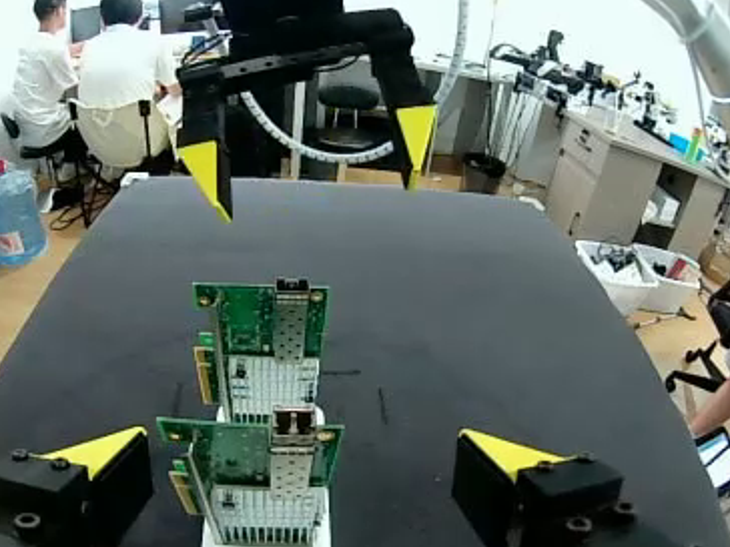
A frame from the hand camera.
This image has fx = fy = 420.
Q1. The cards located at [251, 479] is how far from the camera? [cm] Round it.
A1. 15 cm.

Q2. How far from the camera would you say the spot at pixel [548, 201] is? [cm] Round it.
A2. 208 cm.

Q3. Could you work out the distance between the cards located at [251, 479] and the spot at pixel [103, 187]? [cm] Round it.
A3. 238 cm.

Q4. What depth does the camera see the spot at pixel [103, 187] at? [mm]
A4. 1991 mm.

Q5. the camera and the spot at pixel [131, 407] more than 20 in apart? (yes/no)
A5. No.

